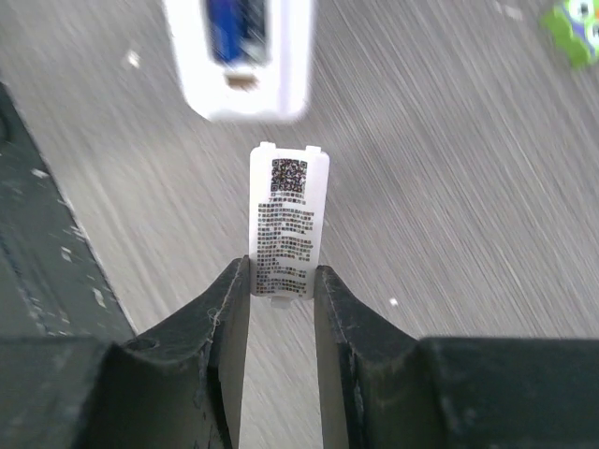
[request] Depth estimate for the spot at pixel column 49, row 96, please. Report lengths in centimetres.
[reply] 31 centimetres
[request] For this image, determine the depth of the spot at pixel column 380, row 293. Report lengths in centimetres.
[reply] 32 centimetres
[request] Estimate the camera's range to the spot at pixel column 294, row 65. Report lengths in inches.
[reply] 6 inches
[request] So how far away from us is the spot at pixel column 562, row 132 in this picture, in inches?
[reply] 12 inches
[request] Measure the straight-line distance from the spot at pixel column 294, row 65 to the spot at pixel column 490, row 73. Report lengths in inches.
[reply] 9 inches
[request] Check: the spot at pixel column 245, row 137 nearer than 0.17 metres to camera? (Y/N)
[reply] N
